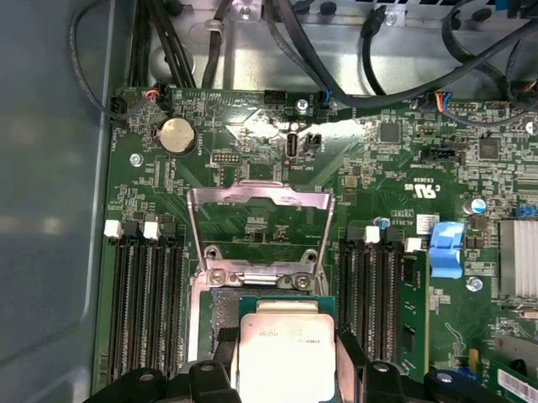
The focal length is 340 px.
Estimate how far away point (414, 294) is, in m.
0.17
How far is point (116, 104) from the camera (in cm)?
18.7
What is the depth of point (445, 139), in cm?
19.3
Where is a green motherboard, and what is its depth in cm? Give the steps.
Position in the image: (398, 170)
Opposite edges: (104, 240), (498, 242)
Apparent size = sqrt((498 - 104)^2 + (242 - 240)^2) = 394 px
True size: about 22.0 cm
Depth = focal length * true size / apparent size = 340 * 22.0 / 394 = 19.0 cm
